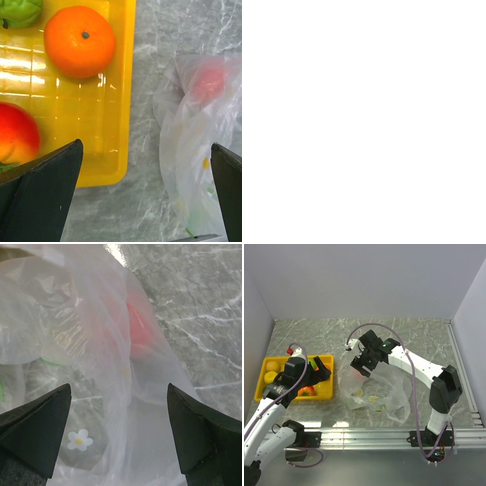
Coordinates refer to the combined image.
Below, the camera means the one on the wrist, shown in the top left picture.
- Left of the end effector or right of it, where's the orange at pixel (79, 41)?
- Left.
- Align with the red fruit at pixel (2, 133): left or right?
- Left.
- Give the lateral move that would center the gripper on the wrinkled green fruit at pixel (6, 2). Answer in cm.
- Left by 13.1 centimetres.
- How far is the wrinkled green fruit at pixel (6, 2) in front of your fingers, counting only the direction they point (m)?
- 0.127 metres.
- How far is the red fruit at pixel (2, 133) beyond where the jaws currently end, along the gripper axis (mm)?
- 31 millimetres.
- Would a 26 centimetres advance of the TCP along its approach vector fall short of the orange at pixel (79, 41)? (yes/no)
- No.
